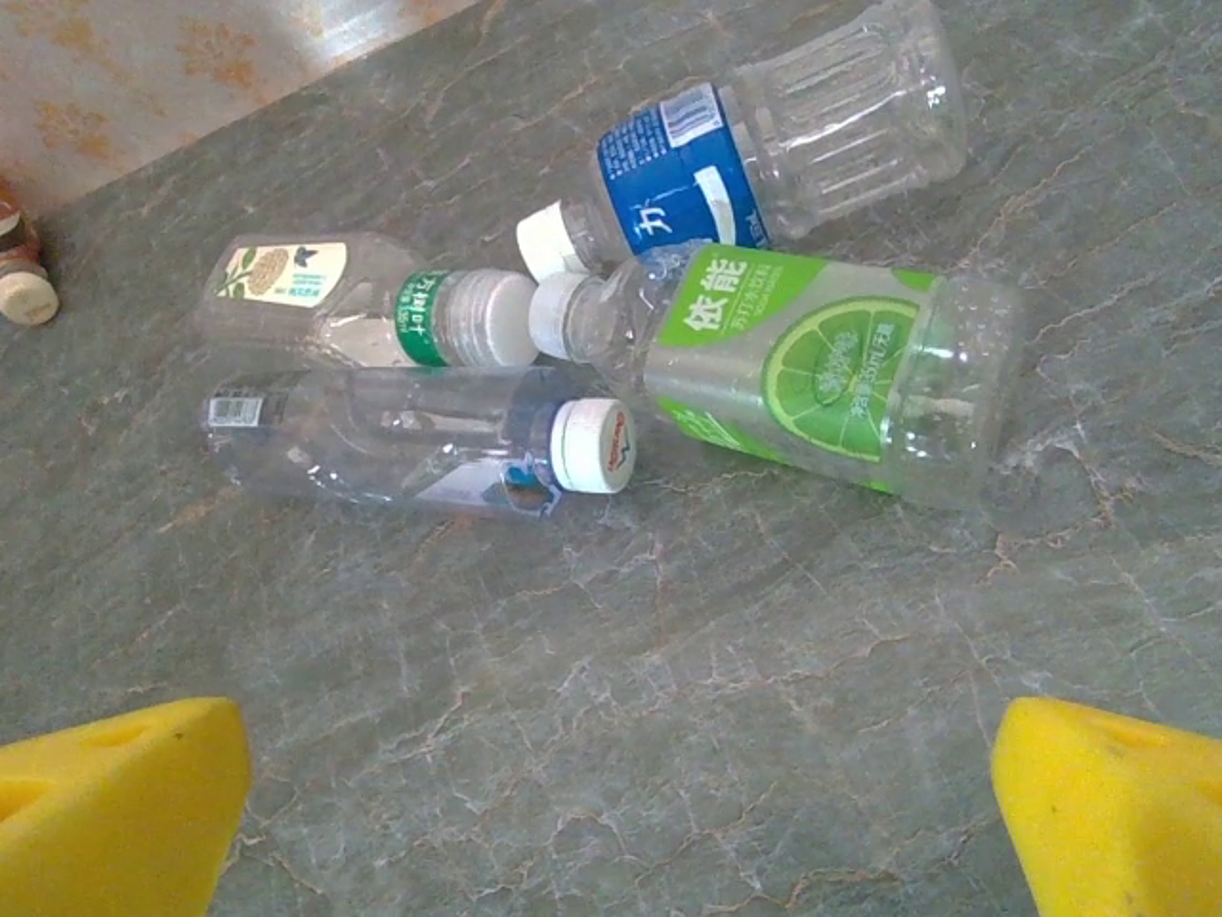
Query: If someone viewed this photo upside down, would the lime-green label at (787, 344) look lower than the blue-labelled bottle at (753, 157) to them?
Result: no
Query: Claim one: the green label at (417, 297) sits left of the lime-labelled bottle at (860, 373). Claim two: the green label at (417, 297) sits right of the lime-labelled bottle at (860, 373). Which claim is false, the first claim or the second claim?
Result: the second claim
Query: Using a camera frame where z increases straight out from the lens, is the z value of the green label at (417, 297) larger than that of the lime-labelled bottle at (860, 373)?
Result: yes
Query: If you guide a person sharing the camera's view toward the lime-labelled bottle at (860, 373) by clock directions, with 12 straight ahead, is it closer to 9 o'clock or 3 o'clock?
Result: 3 o'clock
Query: If the green label at (417, 297) stays put and the lime-green label at (787, 344) is nudged sideways toward it, is the lime-green label at (787, 344) nudged right or left?
Result: left
Query: If the photo is trimmed a little at a time from the bottom, which of the lime-green label at (787, 344) or the blue-labelled bottle at (753, 157) gets cut off first?
Result: the lime-green label
